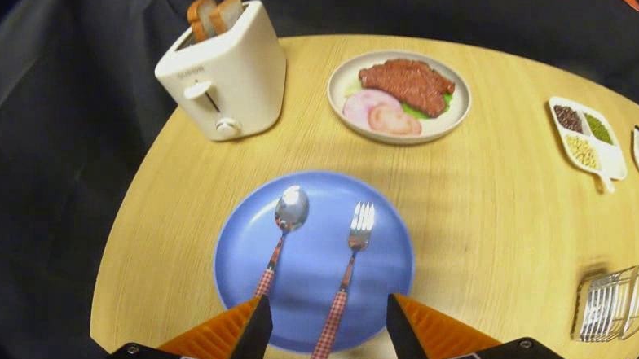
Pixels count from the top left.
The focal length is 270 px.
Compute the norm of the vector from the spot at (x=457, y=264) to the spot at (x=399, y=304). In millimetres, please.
152 mm
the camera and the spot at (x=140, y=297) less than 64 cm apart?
yes
